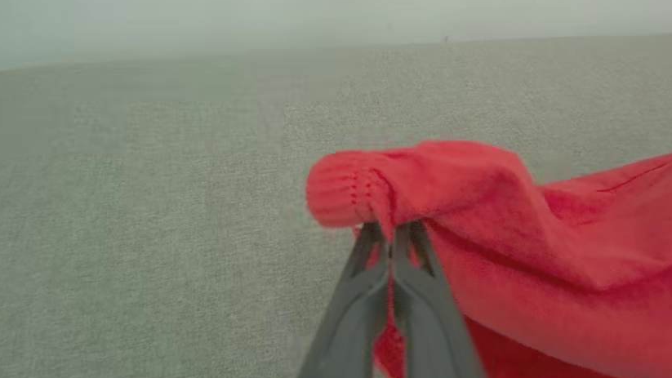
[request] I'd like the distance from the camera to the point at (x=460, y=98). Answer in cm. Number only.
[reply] 32.4
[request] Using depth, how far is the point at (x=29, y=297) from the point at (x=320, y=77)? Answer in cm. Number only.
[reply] 23.9
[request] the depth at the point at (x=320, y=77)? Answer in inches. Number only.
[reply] 13.4
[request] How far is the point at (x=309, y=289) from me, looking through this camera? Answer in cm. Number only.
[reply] 22.6
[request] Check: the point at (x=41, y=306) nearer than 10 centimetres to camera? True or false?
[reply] false
